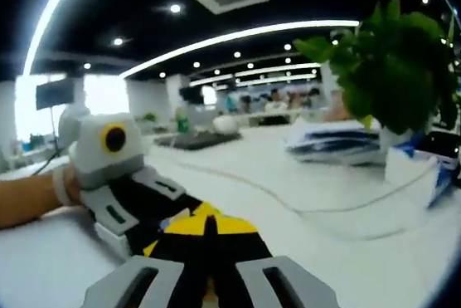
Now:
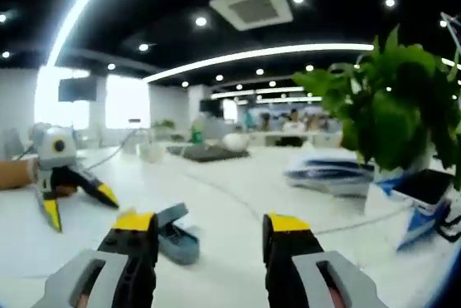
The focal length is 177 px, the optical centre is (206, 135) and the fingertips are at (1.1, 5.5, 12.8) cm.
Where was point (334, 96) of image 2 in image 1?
[341, 63]
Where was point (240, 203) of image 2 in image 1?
[253, 186]
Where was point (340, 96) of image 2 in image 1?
[348, 62]
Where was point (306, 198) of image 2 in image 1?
[320, 173]
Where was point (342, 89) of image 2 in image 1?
[348, 55]
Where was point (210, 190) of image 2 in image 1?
[212, 177]
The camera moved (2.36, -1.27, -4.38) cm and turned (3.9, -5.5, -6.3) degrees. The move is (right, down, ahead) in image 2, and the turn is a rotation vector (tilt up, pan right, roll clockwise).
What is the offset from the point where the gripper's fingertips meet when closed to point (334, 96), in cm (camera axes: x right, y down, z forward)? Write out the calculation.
Same point in image 1: (341, 63)
Lens distortion: too large to triangulate
Depth by eye ≈ 22.1 cm
Right of the camera ≈ 20.3 cm
Down from the camera ≈ -6.1 cm
Offset = (right, down, depth) − fingertips = (20.3, -6.1, 22.1) − (1.1, 5.5, 12.8) = (19.2, -11.6, 9.3) cm
If I closed now, would that point be between the fingertips? no
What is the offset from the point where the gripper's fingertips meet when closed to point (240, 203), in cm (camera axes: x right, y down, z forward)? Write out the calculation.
Same point in image 1: (253, 186)
Lens distortion: small
With the camera's turn undone = (253, 186) rotated by (-3.9, 5.5, 6.3) degrees = (266, 207)
Parallax in x = 266 − 240 = 26 px
Pixels from centre = 266 − 206 = 60 px
Depth = (focal length × move right − pixels from centre × move ahead) / parallax = (177 × 2.36 − 60 × (-4.38)) / 26 = (417.72 − (-262.8)) / 26 = 680.52 / 26 = 26.2 cm
Right of the camera ≈ 5.4 cm
Down from the camera ≈ 10.9 cm
Offset = (right, down, depth) − fingertips = (5.4, 10.9, 26.2) − (1.1, 5.5, 12.8) = (4.3, 5.4, 13.4) cm
If I closed now, would that point be between the fingertips? no
